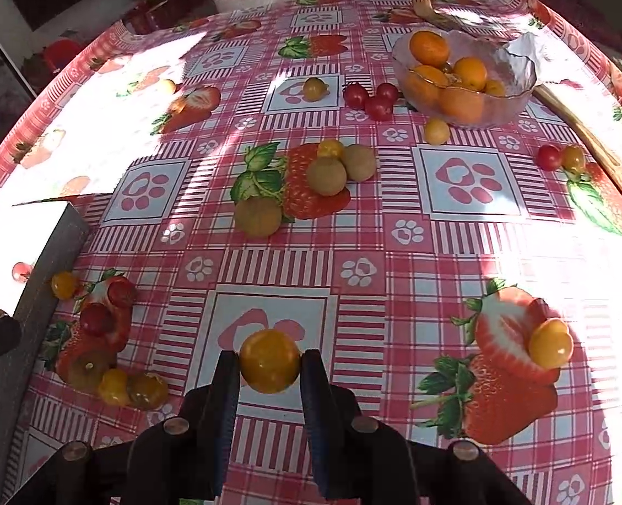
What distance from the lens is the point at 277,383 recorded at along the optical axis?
105mm

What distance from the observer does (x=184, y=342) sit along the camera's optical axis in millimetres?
175

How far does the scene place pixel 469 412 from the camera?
135 millimetres

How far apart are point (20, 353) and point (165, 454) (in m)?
0.205

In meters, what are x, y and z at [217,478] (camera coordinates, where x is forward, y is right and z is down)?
(0.058, -0.018, 0.047)

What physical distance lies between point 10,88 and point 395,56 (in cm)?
220.4

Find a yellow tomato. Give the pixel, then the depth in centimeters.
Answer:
(270, 361), 10.2 centimeters

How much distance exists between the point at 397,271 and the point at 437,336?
4.2cm

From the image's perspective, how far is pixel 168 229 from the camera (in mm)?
224

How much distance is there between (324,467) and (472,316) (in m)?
0.128

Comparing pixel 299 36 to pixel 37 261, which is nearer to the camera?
pixel 37 261

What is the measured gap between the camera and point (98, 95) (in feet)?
1.374

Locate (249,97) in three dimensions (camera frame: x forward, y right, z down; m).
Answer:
(0.308, -0.056, -0.155)

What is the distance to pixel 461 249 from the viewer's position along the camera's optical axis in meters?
0.184

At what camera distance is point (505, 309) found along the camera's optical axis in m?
0.160

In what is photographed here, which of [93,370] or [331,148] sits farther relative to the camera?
[331,148]

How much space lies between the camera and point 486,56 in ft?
0.818

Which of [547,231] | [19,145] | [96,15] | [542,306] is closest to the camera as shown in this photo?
[542,306]

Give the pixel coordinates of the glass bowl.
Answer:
[518,81]
